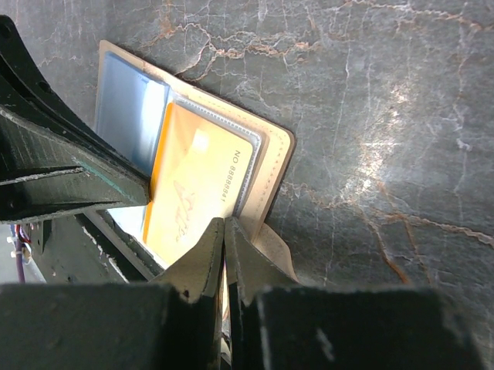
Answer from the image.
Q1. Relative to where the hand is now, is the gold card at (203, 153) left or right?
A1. left

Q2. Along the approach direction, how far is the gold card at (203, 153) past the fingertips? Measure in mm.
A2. 29 millimeters

